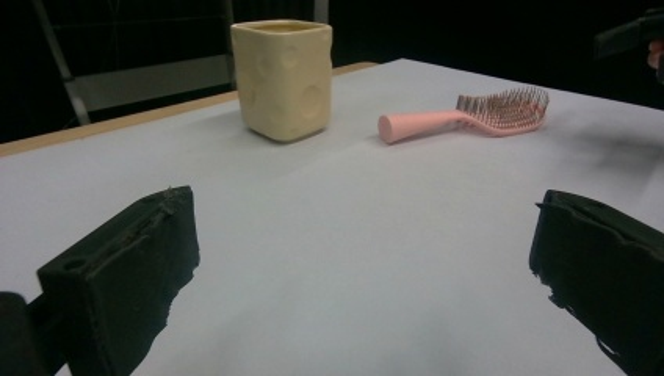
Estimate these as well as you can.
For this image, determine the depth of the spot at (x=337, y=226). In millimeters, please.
Around 248 millimeters.
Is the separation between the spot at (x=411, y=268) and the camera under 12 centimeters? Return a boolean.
False
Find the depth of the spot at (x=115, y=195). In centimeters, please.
It's about 27.4 centimeters away.
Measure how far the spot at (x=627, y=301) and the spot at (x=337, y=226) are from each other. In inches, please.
My estimate is 7.5 inches.
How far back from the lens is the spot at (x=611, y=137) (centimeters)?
Looks like 39.5 centimeters.
